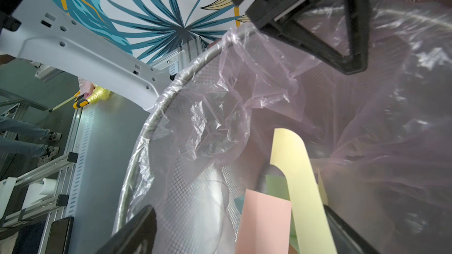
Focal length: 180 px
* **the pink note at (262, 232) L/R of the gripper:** right
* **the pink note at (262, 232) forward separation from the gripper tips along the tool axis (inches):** 2.1
